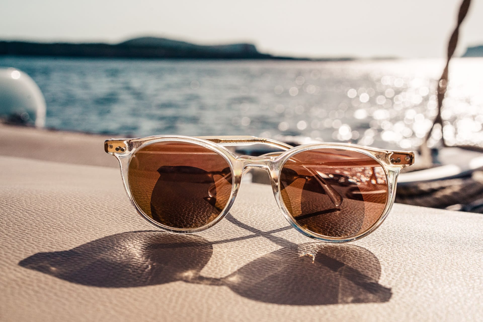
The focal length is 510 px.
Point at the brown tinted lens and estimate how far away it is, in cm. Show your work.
Location: (334, 190)
Edges: (280, 180), (385, 200)
Apparent span = sqrt((385 - 280)^2 + (200 - 180)^2) = 107 px
Real span ≈ 4.9 cm
Distance from the camera = focal length * real span / apparent span = 510 * 4.9 / 107 = 23.4 cm
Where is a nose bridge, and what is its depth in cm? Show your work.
Location: (257, 162)
Edges: (238, 160), (273, 163)
Apparent span = sqrt((273 - 238)^2 + (163 - 160)^2) = 35 px
Real span ≈ 1.7 cm
Distance from the camera = focal length * real span / apparent span = 510 * 1.7 / 35 = 24.8 cm
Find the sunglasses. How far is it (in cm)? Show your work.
Location: (292, 172)
Edges: (121, 174), (394, 191)
Apparent span = sqrt((394 - 121)^2 + (191 - 174)^2) = 274 px
Real span ≈ 12.7 cm
Distance from the camera = focal length * real span / apparent span = 510 * 12.7 / 274 = 23.6 cm
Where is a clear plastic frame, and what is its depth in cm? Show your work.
Location: (266, 164)
Edges: (107, 152), (396, 181)
Apparent span = sqrt((396 - 107)^2 + (181 - 152)^2) = 290 px
Real span ≈ 13.6 cm
Distance from the camera = focal length * real span / apparent span = 510 * 13.6 / 290 = 23.9 cm
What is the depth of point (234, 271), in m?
0.19
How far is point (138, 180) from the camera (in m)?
0.24
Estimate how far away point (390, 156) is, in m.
0.23
